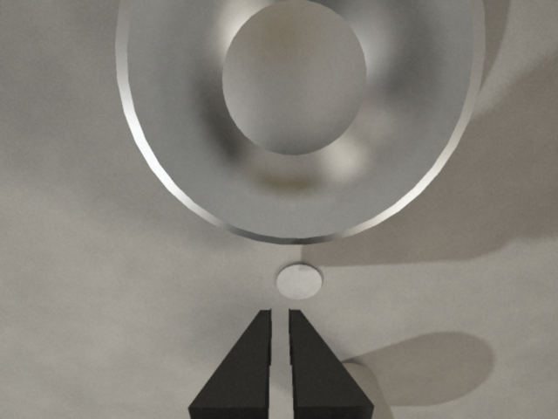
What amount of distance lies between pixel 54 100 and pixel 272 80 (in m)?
0.084

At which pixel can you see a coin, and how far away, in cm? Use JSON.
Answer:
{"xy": [298, 280], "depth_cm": 15.9}

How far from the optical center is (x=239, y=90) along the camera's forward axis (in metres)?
0.112

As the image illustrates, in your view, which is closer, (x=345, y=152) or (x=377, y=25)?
(x=377, y=25)

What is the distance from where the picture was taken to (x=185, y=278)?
16.1 cm

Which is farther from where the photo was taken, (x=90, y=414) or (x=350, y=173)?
(x=90, y=414)

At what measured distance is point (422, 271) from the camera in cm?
15.8

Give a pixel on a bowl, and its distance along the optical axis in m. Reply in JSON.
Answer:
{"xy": [298, 106], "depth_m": 0.115}

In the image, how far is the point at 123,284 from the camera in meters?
0.162

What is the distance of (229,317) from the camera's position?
17.4cm

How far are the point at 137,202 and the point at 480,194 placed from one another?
155 mm

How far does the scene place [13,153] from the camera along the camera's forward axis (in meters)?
0.128

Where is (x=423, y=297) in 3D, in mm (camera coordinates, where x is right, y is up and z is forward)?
(79, -48, 167)

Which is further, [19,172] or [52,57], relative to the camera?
[19,172]

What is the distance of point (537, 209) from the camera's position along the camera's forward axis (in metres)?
0.141

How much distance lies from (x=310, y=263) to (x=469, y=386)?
0.154 m

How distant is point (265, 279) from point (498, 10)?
0.144 m

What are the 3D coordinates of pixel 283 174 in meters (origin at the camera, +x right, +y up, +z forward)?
(0.002, 0.014, 0.123)

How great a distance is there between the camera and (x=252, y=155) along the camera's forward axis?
0.398 feet
